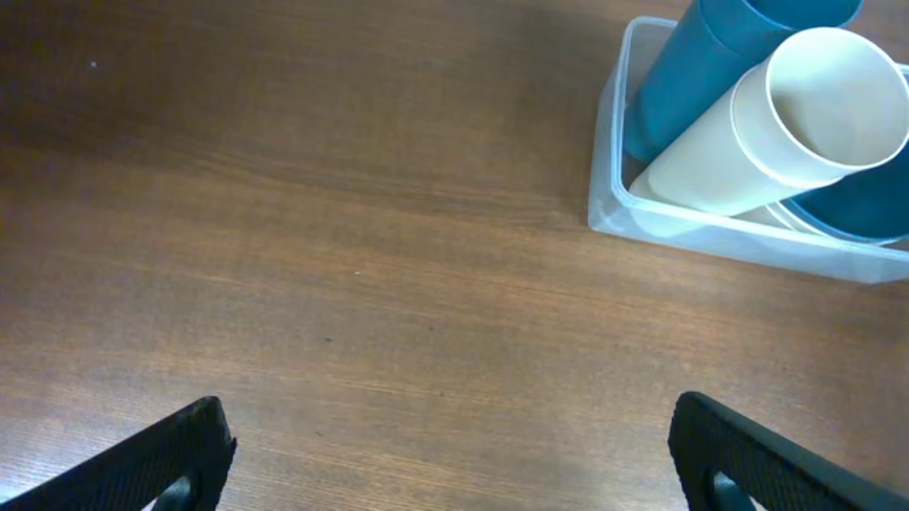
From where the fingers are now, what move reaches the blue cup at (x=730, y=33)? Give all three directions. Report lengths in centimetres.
right by 18.1, up by 7.2, forward by 26.5
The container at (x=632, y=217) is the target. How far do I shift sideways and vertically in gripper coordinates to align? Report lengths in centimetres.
right by 15.1, down by 7.1
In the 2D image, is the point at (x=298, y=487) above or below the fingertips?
below
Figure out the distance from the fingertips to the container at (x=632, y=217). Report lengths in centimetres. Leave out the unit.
33.9
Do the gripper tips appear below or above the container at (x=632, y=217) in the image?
below
